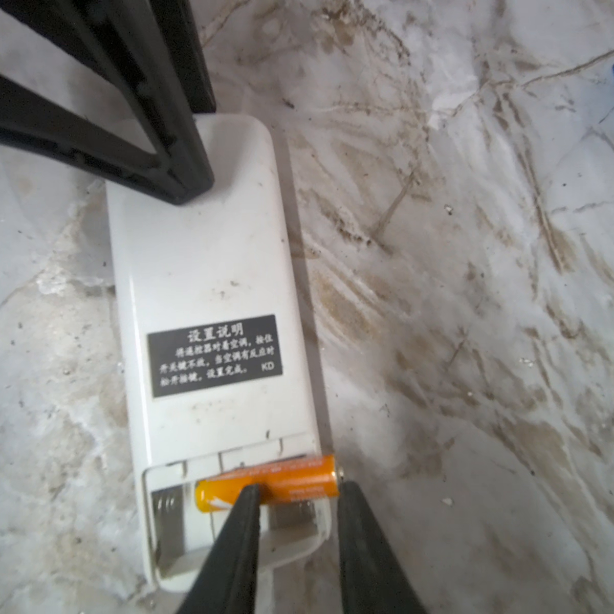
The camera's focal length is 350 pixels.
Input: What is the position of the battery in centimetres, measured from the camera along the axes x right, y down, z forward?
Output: (0.1, 4.4, 9.2)
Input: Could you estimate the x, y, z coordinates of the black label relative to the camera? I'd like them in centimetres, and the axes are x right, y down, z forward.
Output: (-2.1, 1.3, 10.0)
